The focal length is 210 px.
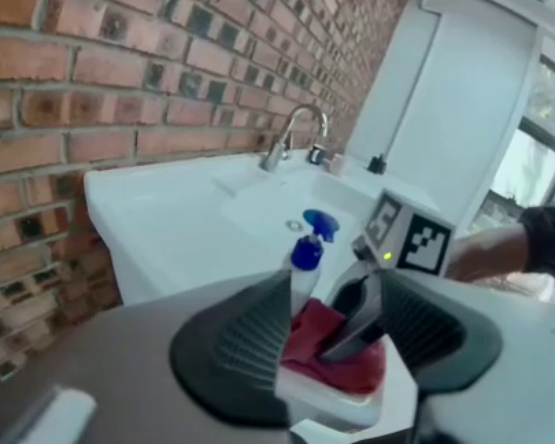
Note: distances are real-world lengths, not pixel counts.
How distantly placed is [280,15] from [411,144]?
5.301 feet

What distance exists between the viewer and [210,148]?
20.20 inches

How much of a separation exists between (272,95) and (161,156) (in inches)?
14.80

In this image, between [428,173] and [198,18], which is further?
[428,173]

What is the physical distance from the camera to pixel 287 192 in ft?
2.461

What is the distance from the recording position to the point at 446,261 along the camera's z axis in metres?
0.145

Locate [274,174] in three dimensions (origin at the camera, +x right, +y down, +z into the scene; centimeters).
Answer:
(-1.2, -15.6, 68.7)

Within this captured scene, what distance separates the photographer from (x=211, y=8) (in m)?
0.268

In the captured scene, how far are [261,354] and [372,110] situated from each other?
197.2cm

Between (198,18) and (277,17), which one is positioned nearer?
(198,18)

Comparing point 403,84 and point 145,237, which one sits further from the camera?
point 403,84

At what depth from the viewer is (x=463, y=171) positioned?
1.318 m

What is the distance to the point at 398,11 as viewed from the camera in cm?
94.5

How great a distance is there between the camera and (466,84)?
40.28 inches

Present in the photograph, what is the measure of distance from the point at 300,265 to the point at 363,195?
724mm

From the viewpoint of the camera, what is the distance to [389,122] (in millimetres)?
1498

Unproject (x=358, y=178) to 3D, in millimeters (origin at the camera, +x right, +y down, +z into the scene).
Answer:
(437, -229, 1049)

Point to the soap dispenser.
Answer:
(307, 265)

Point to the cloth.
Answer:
(359, 372)
